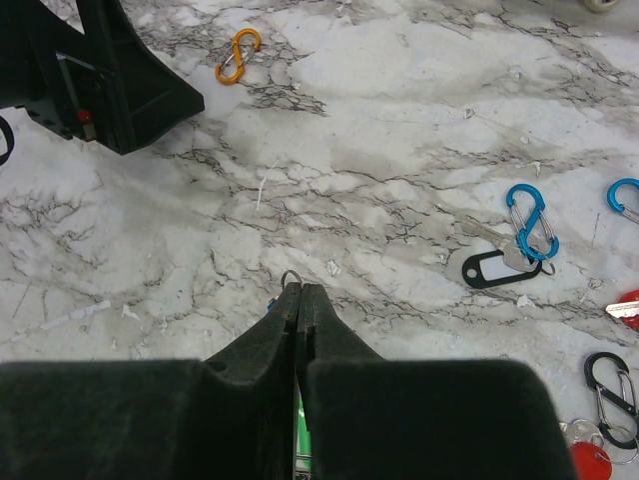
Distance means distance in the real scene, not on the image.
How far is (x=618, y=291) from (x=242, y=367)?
25.2cm

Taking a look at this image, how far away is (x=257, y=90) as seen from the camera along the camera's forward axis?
314 millimetres

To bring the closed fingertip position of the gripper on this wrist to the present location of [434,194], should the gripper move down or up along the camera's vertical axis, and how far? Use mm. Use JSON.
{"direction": "up", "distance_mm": 51}

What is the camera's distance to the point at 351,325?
26.0 cm

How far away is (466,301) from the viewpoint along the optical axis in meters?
0.249

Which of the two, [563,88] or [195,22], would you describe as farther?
[195,22]

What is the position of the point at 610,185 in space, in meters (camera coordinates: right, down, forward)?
(0.185, -0.036, 0.248)

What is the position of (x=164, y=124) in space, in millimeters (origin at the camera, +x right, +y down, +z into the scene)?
(-110, -82, 273)

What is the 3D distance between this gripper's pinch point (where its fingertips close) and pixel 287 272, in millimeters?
128

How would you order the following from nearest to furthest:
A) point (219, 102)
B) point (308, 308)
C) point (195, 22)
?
point (308, 308), point (219, 102), point (195, 22)

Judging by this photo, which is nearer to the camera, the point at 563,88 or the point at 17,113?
the point at 563,88

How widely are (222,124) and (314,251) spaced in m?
0.130

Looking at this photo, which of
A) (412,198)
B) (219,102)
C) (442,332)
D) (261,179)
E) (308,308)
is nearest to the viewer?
(308,308)

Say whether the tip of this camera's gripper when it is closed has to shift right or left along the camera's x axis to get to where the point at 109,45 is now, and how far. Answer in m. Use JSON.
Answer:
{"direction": "left", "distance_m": 0.107}

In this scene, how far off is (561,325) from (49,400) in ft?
0.876

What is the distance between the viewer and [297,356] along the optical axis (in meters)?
0.082

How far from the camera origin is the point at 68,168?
0.334m

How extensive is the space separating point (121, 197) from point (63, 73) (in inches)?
4.50

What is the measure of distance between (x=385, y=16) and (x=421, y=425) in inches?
13.32

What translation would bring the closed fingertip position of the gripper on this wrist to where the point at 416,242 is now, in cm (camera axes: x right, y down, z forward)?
(7.1, -1.8, 11.4)

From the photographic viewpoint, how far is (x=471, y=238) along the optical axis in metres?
0.257

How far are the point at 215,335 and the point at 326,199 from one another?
0.124 m

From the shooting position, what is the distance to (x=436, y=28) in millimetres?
296

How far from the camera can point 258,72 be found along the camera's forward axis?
318mm

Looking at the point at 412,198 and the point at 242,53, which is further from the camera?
the point at 242,53

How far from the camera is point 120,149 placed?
24.2 cm

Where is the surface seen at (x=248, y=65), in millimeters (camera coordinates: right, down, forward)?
(-60, -144, 321)
